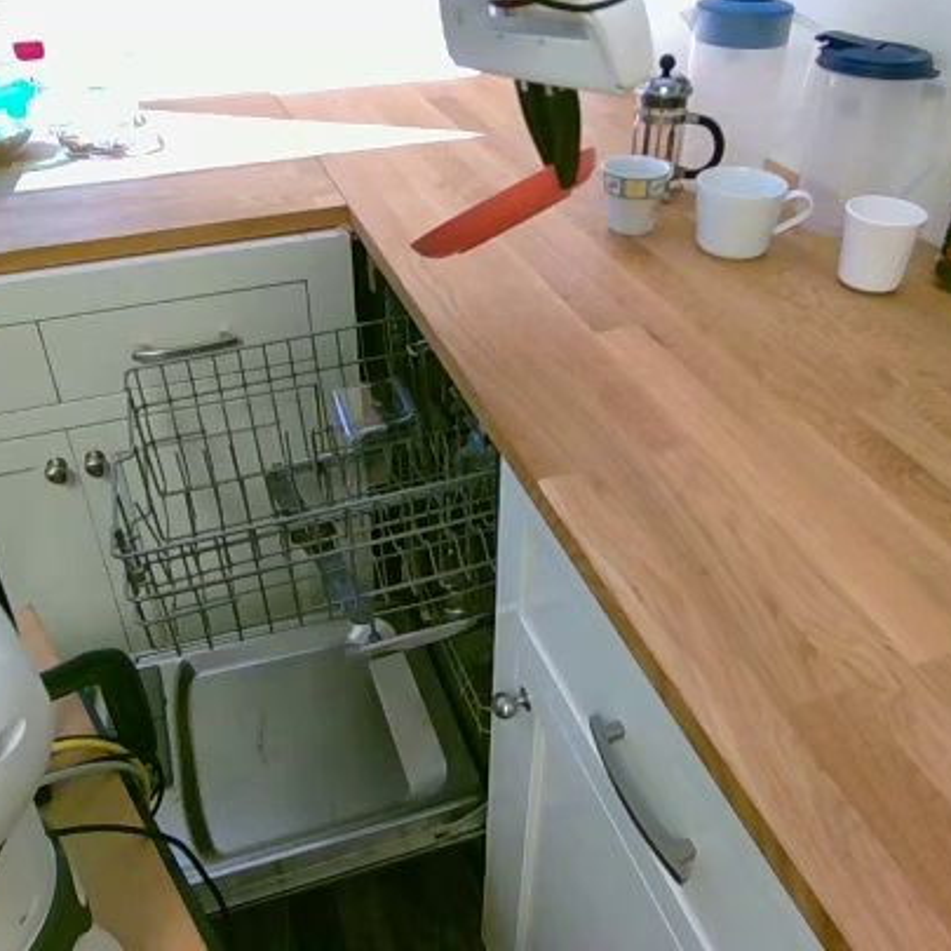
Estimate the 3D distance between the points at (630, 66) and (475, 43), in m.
0.16
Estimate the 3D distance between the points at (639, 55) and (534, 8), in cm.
8.8
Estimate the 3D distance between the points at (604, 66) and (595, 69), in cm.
1.1
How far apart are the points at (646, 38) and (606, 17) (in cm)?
4.2
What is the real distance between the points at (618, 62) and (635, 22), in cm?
3.0
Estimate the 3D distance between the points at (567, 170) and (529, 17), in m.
0.13
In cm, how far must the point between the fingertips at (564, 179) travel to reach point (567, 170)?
1.8
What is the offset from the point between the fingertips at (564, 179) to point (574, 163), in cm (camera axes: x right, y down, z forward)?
0.6, -1.0, -1.6
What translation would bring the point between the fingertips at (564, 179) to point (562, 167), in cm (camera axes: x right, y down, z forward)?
-0.5, -0.4, -2.4
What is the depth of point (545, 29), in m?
0.68
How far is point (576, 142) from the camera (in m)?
0.76
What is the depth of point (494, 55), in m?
0.73
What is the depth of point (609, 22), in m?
0.62
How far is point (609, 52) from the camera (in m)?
0.63
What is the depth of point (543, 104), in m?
0.73
